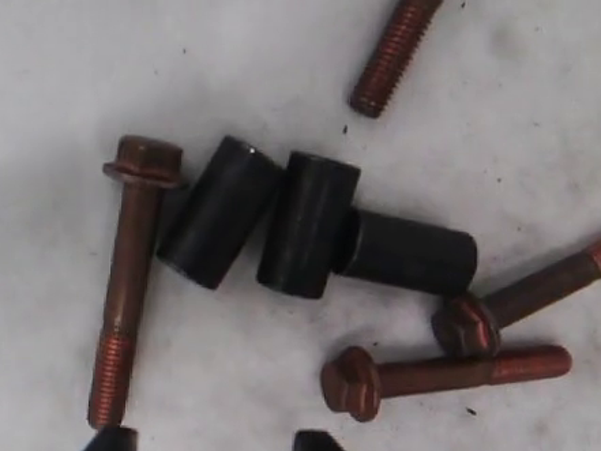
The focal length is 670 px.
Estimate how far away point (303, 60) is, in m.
0.168
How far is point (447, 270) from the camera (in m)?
0.172
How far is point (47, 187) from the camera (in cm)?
16.5
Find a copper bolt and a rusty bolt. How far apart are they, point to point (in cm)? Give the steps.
Copper bolt: at (145, 166), depth ≈ 15.2 cm
Rusty bolt: at (408, 23), depth ≈ 16.0 cm
Offset across the image ≈ 7.1 cm
Depth offset = 16.0 - 15.2 = 0.8 cm
Straight-line distance = √(offset across the image² + depth offset²) = √(7.1² + 0.8²) = 7.1 cm
